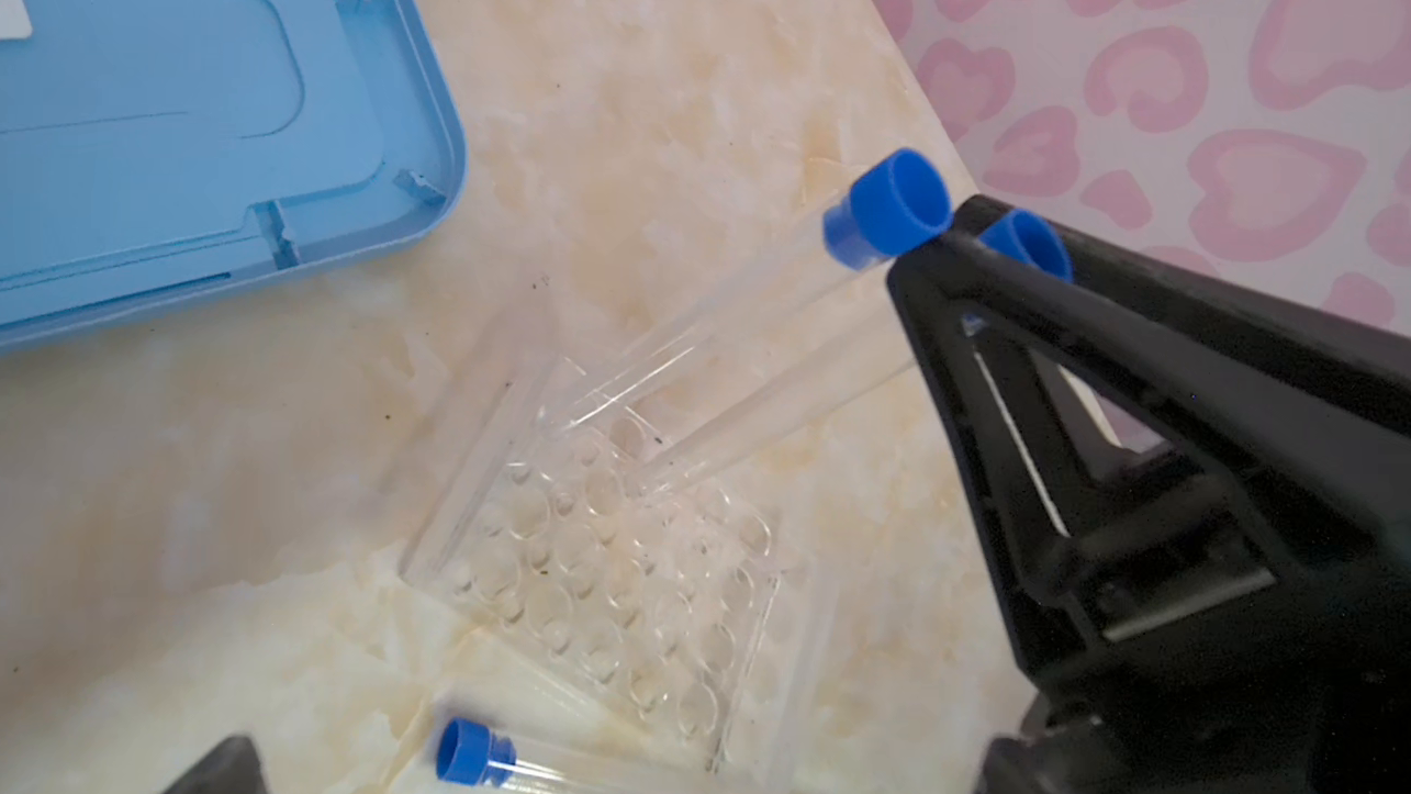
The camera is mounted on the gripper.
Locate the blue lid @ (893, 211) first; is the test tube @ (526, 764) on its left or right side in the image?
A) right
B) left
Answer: B
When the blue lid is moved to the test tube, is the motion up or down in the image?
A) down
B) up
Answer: A
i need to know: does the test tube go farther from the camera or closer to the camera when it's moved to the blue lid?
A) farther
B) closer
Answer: B
